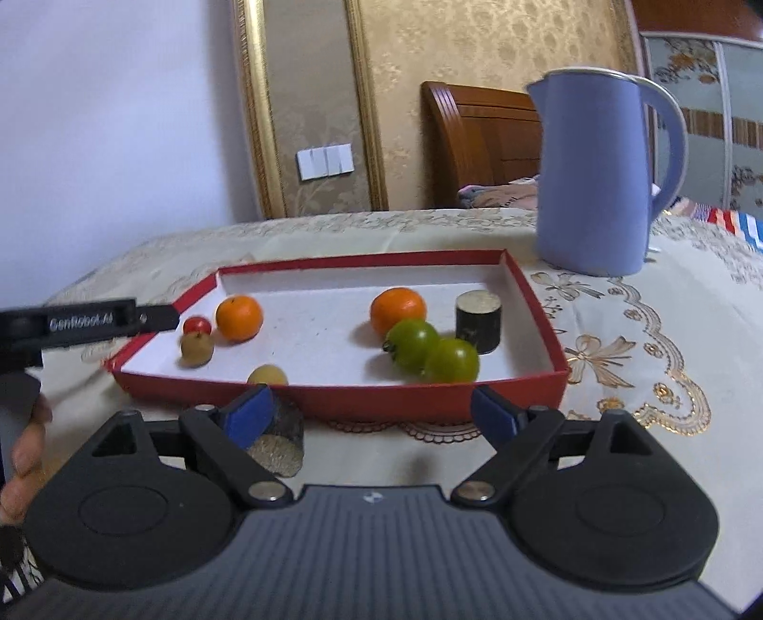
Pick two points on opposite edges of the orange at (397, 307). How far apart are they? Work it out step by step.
Actual size ≈ 4.2 cm
Edges: (370, 319), (421, 297)
Size in pixels = √((421 - 370)² + (319 - 297)²) = 56 px
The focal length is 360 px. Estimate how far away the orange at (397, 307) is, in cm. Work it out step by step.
Distance = focal length × actual size / size in pixels = 360 × 4.2 / 56 = 27.0 cm
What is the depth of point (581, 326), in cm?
25.5
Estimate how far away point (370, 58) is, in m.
1.003
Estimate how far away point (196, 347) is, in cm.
26.0
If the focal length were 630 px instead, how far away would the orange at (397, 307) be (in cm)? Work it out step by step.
Distance = focal length × actual size / size in pixels = 630 × 4.2 / 56 = 47.2 cm
